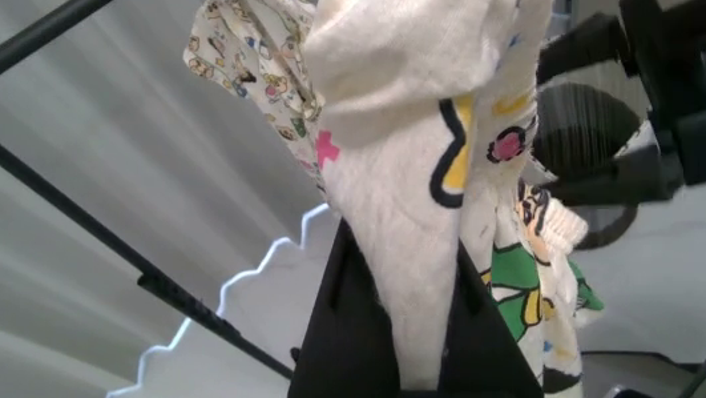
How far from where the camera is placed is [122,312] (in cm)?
139.0

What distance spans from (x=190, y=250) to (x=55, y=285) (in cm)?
38.8

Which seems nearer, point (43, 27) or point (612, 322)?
point (43, 27)

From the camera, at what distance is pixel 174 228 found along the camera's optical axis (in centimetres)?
137.2

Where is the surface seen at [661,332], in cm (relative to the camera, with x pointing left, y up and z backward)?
(-75.1, -32.4, -104.2)

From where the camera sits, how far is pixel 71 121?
1063mm

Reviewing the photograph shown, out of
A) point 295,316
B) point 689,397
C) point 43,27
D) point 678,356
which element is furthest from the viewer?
point 295,316

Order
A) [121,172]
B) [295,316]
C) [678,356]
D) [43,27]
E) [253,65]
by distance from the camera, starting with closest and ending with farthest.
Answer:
[43,27], [253,65], [678,356], [121,172], [295,316]

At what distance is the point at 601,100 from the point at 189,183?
1223mm

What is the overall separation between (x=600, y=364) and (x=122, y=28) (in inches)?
50.41

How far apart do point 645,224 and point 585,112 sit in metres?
0.357

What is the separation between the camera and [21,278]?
1.165 metres

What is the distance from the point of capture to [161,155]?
123.9 centimetres

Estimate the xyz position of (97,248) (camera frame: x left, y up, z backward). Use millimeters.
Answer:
(747, -145, -1247)

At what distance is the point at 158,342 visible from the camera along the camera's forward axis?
1.526 meters

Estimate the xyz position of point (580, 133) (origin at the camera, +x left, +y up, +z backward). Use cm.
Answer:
(-70.5, 20.2, -132.5)

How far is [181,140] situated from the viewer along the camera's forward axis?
1.251m

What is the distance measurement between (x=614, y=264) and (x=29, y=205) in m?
1.556

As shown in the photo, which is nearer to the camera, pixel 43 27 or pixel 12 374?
pixel 43 27

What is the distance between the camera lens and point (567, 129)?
1.338 meters

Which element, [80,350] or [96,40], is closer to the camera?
[96,40]

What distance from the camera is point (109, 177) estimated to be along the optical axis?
1179 millimetres

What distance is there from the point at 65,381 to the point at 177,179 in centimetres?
74.9
